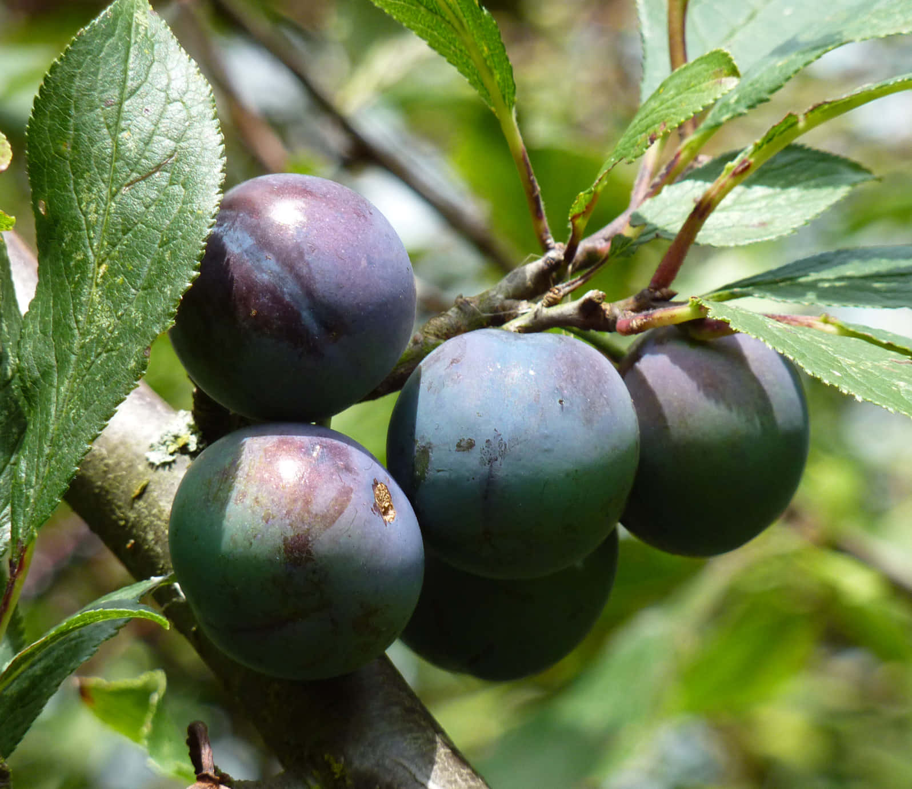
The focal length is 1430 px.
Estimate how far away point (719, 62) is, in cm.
15.5
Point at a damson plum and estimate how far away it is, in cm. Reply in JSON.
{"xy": [295, 550], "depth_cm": 13.5}
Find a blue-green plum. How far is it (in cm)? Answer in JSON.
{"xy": [514, 450], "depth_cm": 14.5}
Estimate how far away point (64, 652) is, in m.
0.146
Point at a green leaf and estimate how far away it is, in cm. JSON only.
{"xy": [757, 196], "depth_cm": 18.6}
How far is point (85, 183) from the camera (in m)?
0.139
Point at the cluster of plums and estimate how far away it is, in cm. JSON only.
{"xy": [452, 453], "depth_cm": 14.6}
